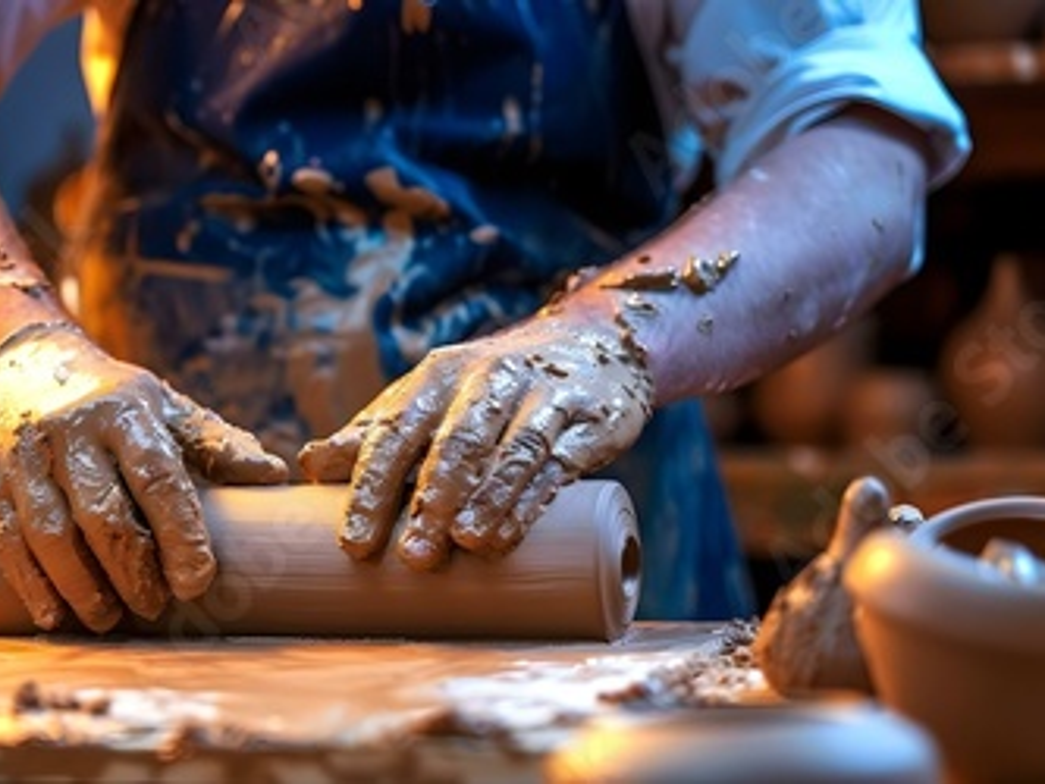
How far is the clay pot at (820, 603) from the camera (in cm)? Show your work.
Endpoints: (855, 479), (825, 688)
True size: about 10.0 cm
Size in pixels = sqrt((855 - 825)^2 + (688 - 479)^2) = 211 px
Focal length: about 1980 px
Depth = focal length * true size / size in pixels = 1980 * 10.0 / 211 = 93.8 cm
